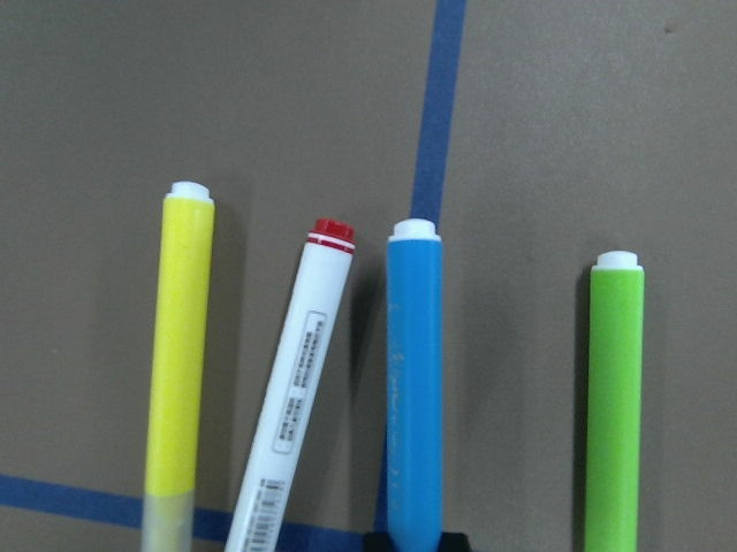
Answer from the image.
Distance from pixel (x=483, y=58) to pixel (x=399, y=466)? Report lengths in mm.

134 mm.

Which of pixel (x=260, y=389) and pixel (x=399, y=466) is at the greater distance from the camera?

Pixel (x=260, y=389).

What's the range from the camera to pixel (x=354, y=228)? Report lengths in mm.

178 mm.

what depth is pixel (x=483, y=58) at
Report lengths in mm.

180 mm.

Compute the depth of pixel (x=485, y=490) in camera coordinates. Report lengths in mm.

173 mm.

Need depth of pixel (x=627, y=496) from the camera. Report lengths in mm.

160 mm.

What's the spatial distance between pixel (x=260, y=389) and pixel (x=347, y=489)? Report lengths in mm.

43 mm.

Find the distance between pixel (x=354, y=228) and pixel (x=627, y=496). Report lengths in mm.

119 mm.

